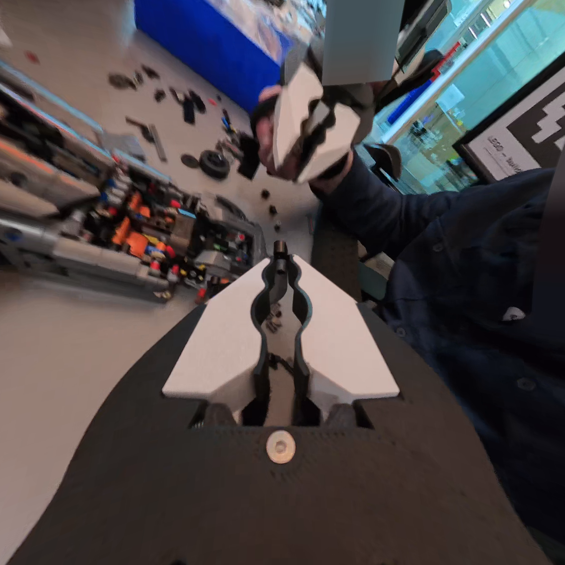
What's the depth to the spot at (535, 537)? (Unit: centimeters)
25.5 centimeters
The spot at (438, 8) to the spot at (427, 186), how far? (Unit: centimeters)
335.3 centimeters
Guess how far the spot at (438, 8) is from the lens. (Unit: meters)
1.285 meters
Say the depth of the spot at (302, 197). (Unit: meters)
0.449 meters
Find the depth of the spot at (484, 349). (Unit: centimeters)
28.9 centimeters
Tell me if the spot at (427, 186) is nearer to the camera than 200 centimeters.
no
